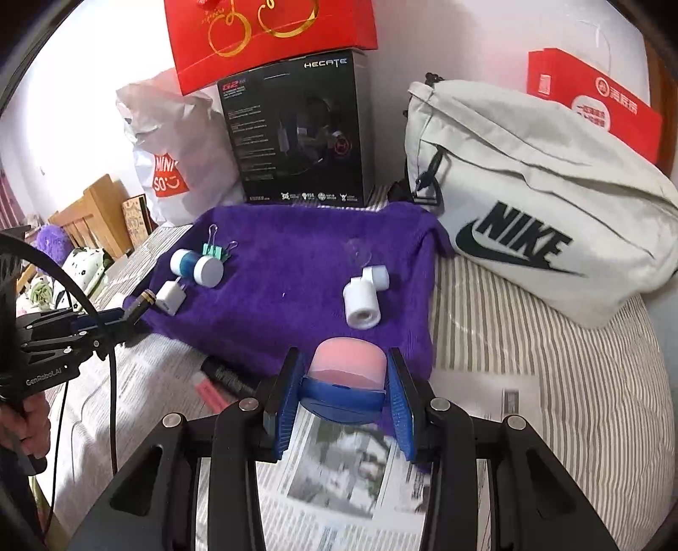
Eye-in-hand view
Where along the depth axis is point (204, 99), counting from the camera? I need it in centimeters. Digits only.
31.6
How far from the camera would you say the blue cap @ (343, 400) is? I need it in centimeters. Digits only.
9.8
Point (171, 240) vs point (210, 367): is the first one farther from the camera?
Yep.
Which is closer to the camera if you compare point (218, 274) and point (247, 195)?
point (218, 274)
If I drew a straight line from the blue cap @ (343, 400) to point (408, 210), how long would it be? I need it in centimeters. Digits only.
24.1
